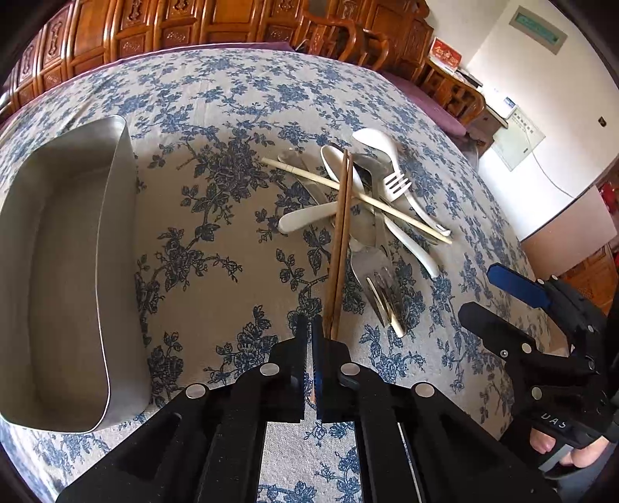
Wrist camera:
Estimate how far from the lens the point at (386, 191) is. 8.8 inches
If you measured from the camera, would the point at (329, 164) or the point at (425, 194) be closer? The point at (329, 164)
Check which of the point at (307, 250) and the point at (328, 450) is farther from the camera. The point at (307, 250)
If I'm looking through this camera, how far away is the point at (163, 403)? 3.9 inches
Say the depth of the point at (153, 286). 5.0 inches
How much distance lies between the point at (307, 250) and the point at (329, 164), point to point? 3.2 inches
